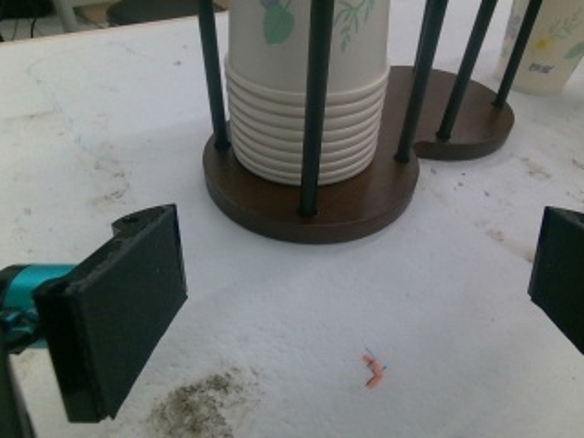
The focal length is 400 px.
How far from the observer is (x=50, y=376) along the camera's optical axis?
4.52 inches

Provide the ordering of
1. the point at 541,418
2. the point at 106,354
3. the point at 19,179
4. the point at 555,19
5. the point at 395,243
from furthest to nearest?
the point at 555,19 > the point at 19,179 > the point at 395,243 > the point at 541,418 > the point at 106,354

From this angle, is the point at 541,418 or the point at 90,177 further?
the point at 90,177

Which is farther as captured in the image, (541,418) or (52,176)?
(52,176)

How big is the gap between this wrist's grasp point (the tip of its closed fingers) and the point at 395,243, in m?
0.064

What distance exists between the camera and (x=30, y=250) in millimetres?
164

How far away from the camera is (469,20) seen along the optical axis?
430mm

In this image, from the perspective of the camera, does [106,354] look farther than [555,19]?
No

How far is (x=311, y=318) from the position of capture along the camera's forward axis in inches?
5.60

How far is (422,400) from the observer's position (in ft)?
0.395

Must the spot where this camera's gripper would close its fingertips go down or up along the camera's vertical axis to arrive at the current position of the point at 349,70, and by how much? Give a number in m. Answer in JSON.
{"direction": "up", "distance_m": 0.064}

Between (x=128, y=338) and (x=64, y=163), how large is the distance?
0.544 ft

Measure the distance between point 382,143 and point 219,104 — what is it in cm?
8.6

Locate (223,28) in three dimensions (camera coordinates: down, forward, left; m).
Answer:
(-0.177, 0.372, 0.063)

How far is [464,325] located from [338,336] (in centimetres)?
4.7

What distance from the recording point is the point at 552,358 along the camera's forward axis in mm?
131

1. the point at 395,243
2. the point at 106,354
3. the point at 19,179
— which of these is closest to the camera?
the point at 106,354

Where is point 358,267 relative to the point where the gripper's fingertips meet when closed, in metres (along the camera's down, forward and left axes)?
(0.012, 0.048, -0.009)

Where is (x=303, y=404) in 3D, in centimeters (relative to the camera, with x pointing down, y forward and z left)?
(5.6, 12.0, -0.4)

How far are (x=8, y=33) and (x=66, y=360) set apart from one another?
6.178 ft

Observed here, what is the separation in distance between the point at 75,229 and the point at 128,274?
11.7 centimetres

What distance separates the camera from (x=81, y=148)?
219 mm

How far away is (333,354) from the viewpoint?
0.132m

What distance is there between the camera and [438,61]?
1.096 feet

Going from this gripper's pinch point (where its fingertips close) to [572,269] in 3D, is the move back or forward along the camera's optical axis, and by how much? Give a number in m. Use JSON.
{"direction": "back", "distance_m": 0.028}

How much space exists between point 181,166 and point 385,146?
0.352 feet

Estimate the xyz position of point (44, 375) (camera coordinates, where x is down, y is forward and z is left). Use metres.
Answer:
(0.044, 0.115, 0.069)
